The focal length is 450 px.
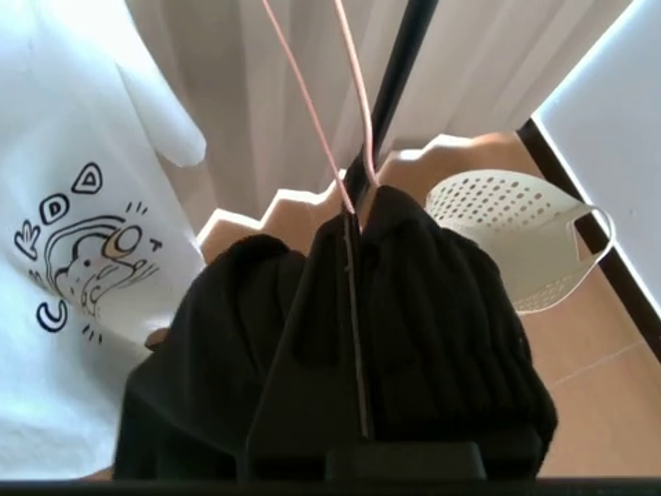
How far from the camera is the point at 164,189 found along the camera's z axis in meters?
0.55

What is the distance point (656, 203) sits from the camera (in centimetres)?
120.5

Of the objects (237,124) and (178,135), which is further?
(237,124)

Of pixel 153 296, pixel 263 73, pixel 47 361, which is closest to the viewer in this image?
pixel 47 361

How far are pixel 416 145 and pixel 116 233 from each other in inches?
41.39

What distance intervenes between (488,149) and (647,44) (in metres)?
0.53

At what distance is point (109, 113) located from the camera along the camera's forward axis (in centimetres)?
41.4

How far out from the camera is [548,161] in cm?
149.7

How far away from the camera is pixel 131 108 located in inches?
17.54

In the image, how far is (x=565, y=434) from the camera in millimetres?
1213

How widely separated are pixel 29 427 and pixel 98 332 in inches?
4.10

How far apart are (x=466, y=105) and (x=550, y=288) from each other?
542 mm

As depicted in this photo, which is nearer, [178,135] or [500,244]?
[178,135]

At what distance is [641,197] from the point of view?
124.2 cm

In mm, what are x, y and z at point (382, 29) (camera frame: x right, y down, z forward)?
(96, -411, 843)

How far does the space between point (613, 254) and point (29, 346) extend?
1506 mm

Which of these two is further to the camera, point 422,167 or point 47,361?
point 422,167

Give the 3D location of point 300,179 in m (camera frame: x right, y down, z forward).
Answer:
(-0.084, -0.191, 1.257)

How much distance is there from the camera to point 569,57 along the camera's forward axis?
1238 mm

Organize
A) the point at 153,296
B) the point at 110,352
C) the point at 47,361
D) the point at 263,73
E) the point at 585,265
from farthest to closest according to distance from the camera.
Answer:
1. the point at 585,265
2. the point at 263,73
3. the point at 153,296
4. the point at 110,352
5. the point at 47,361

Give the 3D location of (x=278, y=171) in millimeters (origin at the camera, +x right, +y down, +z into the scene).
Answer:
(-136, -200, 1172)

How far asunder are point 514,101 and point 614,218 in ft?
1.52

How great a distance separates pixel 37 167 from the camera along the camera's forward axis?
1.128 feet
